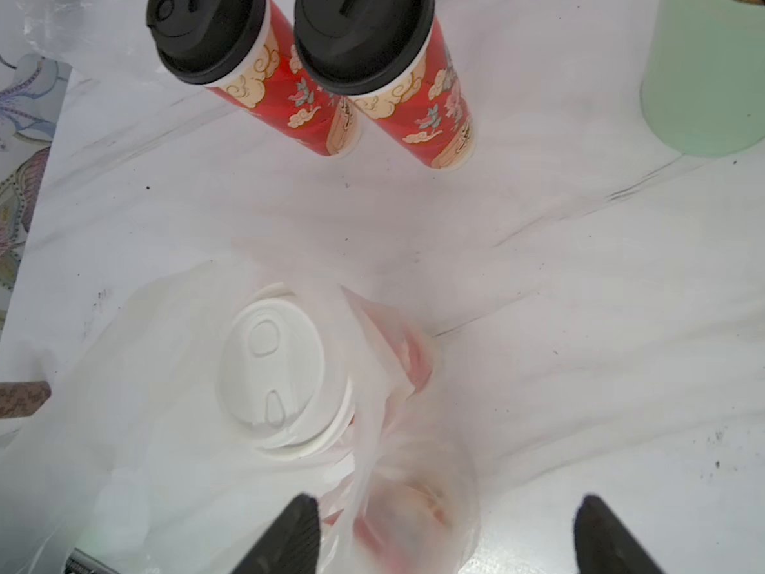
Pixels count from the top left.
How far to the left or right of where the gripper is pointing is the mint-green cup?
16.0 cm to the right.

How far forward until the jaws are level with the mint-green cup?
20.4 cm.

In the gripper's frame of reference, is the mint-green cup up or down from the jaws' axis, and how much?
8.2 cm up.

